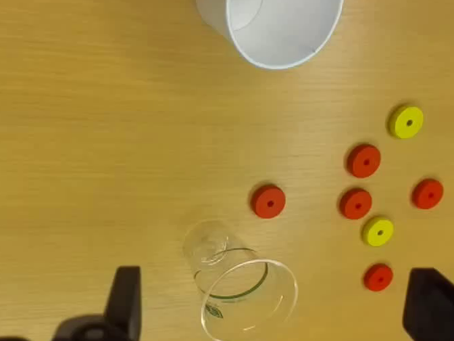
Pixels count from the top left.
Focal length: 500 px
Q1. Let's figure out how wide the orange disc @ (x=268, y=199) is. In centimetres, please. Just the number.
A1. 3.7

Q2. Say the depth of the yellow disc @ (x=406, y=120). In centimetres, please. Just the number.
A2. 52.8

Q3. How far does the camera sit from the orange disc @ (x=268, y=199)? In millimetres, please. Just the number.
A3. 521

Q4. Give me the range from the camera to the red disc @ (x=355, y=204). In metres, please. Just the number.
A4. 0.556

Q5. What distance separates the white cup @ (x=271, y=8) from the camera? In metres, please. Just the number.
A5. 0.433

